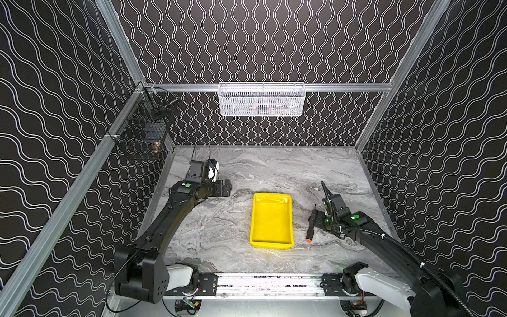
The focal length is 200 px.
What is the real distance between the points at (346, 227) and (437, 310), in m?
0.24
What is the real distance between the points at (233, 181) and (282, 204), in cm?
29.3
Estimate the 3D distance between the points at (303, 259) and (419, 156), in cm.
62.9
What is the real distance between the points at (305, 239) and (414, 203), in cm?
47.3
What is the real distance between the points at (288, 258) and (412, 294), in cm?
42.8
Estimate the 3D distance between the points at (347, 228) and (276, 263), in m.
0.36
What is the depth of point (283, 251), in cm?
84.0
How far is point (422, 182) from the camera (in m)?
0.77
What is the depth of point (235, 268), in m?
0.80
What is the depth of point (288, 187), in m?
1.04
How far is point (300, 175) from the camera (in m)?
1.10
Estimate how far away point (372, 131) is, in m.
1.14
